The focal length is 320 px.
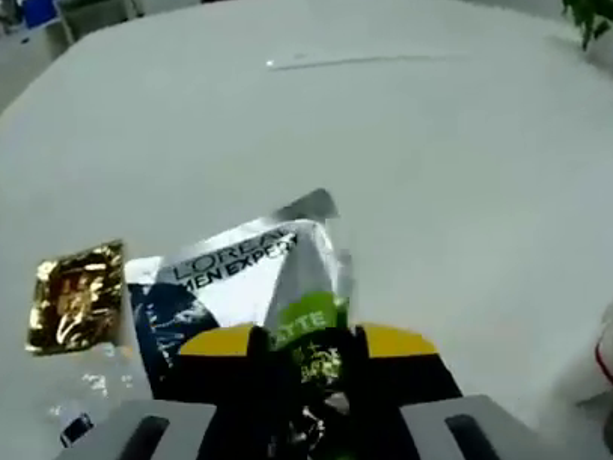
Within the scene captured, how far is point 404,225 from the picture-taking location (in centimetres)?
17.3

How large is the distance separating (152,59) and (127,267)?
0.370 meters

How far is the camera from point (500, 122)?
248 mm

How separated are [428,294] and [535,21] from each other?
126.6cm

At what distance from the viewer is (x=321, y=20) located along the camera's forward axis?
1.585 ft

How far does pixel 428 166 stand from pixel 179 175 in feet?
0.560

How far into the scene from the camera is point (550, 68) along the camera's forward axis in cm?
38.2

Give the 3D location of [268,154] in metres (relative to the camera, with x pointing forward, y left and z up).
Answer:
(0.217, 0.026, 0.052)

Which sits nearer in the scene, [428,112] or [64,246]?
[64,246]

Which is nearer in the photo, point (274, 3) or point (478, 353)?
point (478, 353)

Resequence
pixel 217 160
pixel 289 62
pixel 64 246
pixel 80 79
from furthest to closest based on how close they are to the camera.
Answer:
pixel 80 79 > pixel 289 62 > pixel 217 160 > pixel 64 246

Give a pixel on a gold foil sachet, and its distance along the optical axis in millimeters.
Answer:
(77, 297), 139 millimeters

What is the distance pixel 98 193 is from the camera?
19.3 cm

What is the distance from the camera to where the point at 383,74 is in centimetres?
31.1

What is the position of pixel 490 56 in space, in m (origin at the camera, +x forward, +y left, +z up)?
(0.383, -0.290, 0.257)

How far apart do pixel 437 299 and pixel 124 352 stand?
14.9cm

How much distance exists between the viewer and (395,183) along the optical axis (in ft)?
0.644

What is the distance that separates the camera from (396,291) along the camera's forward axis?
14.7cm
